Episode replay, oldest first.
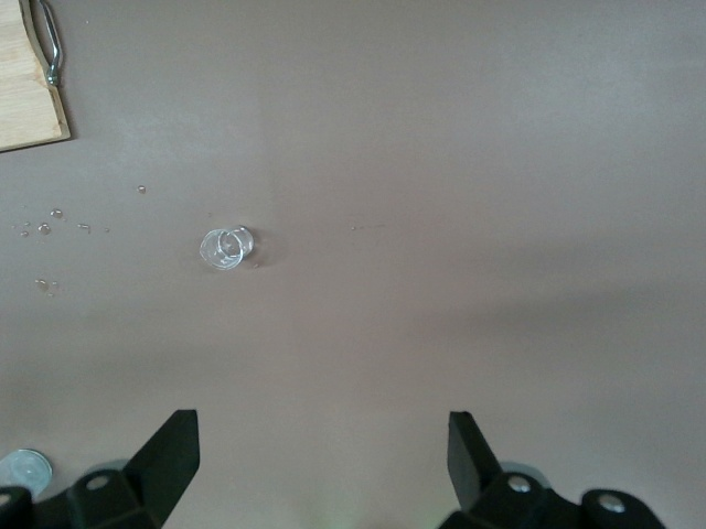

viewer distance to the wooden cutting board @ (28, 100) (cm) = 49.9
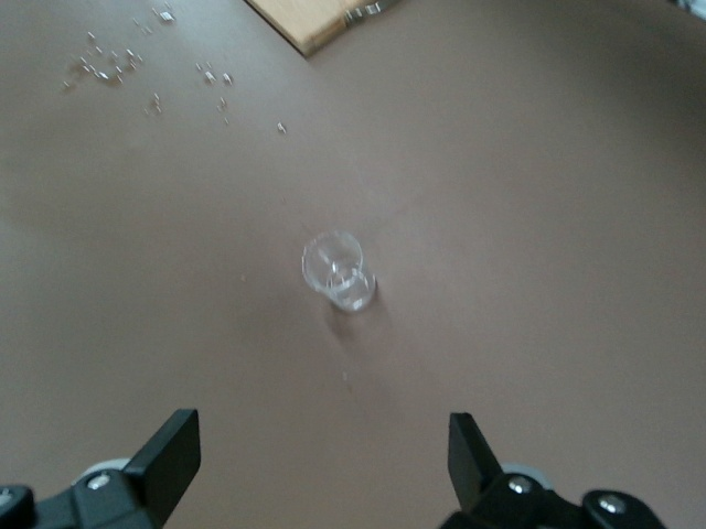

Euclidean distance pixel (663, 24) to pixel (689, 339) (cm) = 29.7
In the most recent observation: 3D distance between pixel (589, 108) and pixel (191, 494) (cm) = 47.6
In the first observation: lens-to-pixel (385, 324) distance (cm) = 57.5
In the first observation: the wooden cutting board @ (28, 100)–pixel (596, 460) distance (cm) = 88.8
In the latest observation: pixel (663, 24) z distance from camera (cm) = 39.3
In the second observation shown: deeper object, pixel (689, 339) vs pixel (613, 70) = pixel (613, 70)
